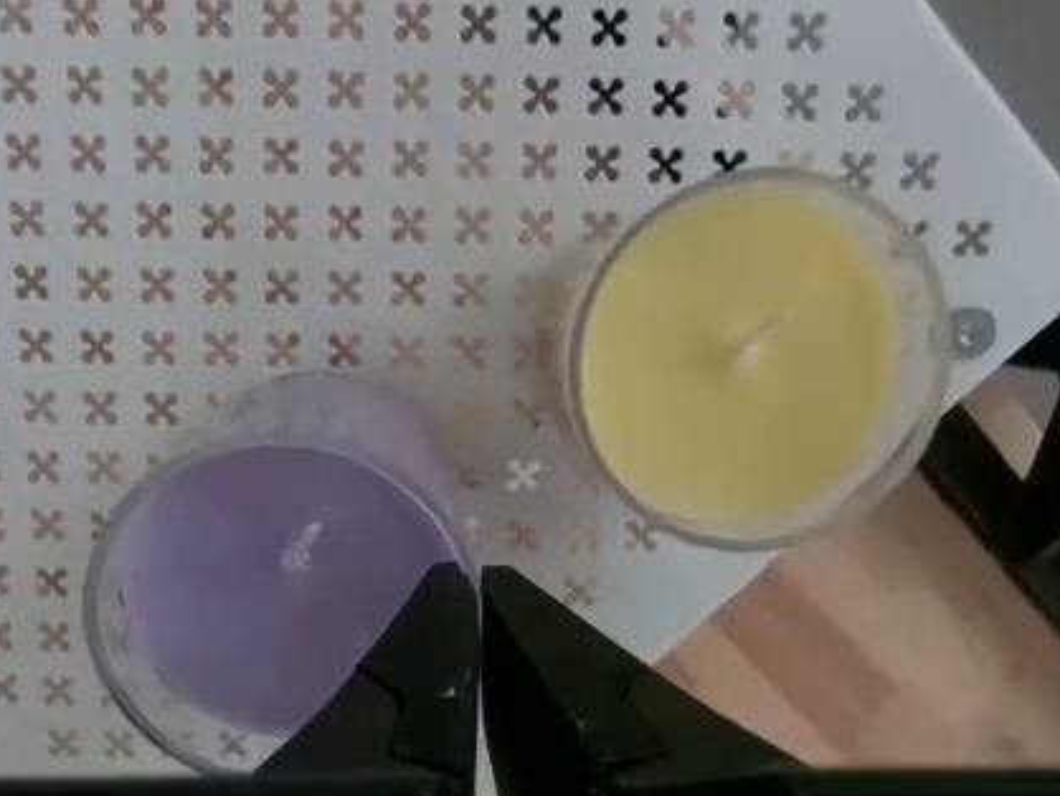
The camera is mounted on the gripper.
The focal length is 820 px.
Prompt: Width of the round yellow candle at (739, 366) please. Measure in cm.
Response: 4.4 centimeters.

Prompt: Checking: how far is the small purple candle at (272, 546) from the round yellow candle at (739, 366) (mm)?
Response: 66 millimeters.

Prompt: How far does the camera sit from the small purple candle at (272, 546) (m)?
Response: 0.107 meters.

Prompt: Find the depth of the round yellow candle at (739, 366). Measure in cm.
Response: 10.9 centimeters.

